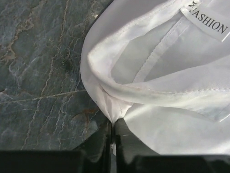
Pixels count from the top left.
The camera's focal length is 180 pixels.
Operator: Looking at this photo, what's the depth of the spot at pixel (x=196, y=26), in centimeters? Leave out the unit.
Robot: 15.1
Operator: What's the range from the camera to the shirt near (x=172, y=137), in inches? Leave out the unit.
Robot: 6.5
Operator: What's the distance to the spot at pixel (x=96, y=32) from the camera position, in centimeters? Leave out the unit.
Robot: 13.0
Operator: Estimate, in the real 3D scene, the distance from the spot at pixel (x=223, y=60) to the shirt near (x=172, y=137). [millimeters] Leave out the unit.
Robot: 83
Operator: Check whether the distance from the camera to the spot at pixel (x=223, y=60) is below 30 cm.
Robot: yes
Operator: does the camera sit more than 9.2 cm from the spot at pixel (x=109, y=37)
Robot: yes
